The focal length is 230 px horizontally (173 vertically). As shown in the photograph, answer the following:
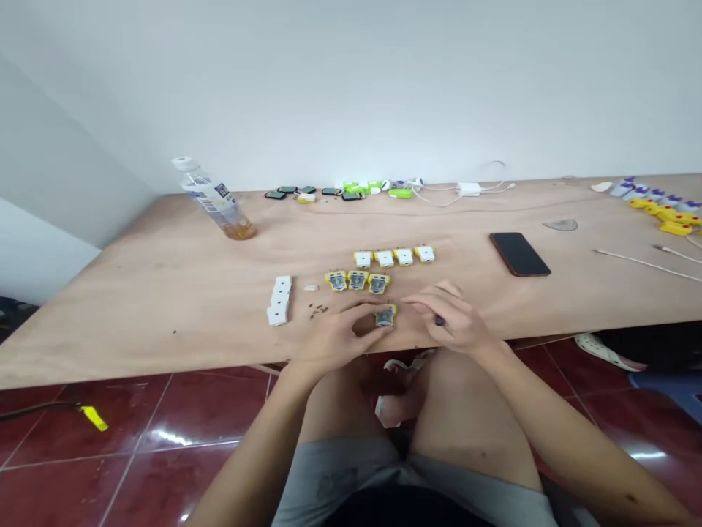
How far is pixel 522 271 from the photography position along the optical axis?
41.0 cm

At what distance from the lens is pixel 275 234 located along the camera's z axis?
1.793ft

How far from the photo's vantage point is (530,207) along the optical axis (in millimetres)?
559

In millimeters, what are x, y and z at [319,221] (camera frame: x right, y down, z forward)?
(-74, -135, 572)

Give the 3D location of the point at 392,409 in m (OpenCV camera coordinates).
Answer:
(0.151, 0.696, 0.827)

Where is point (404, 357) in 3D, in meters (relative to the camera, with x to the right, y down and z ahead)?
(0.239, 0.548, 1.002)

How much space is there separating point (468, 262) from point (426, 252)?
0.089 m

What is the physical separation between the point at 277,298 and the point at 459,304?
29.3 cm

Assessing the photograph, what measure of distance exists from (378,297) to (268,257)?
0.256 m

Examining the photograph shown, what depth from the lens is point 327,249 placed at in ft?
1.632

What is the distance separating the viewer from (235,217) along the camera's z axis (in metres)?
0.490

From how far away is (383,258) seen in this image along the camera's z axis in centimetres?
44.8

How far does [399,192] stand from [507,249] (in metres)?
0.347

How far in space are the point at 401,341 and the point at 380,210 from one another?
412 mm

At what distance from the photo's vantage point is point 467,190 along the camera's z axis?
0.618 meters

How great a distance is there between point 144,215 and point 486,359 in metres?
0.819

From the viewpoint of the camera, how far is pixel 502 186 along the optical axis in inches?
24.87

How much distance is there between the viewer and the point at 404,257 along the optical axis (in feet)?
1.471
